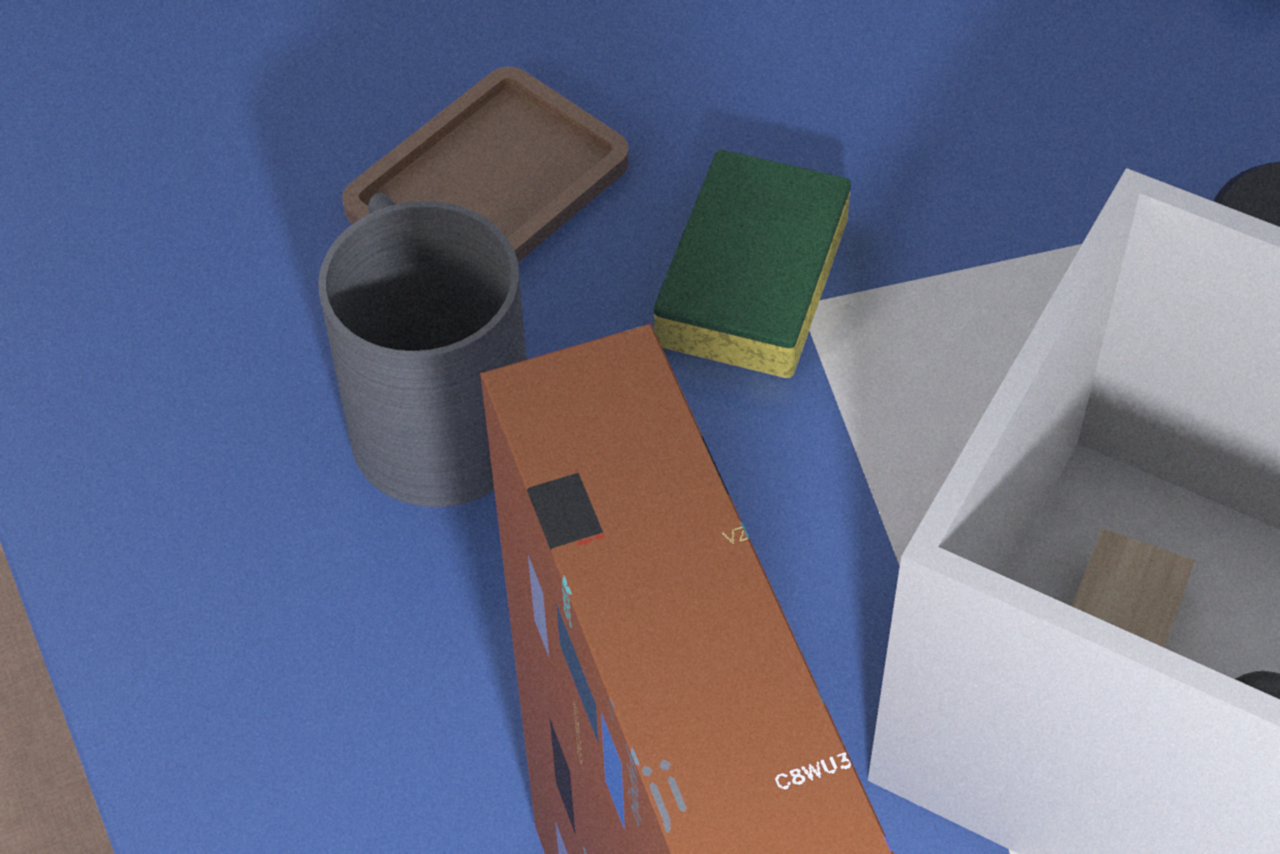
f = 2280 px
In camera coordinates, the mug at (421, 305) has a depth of 1.00 m.
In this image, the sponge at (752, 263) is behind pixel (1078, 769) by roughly 0.21 m.
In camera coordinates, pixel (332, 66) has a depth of 1.15 m.
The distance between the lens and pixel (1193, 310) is 0.90 m.
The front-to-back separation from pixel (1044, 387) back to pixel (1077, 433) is 0.14 m.
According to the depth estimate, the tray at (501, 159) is 1.11 m from the camera.
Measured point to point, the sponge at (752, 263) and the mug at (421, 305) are 0.15 m apart.
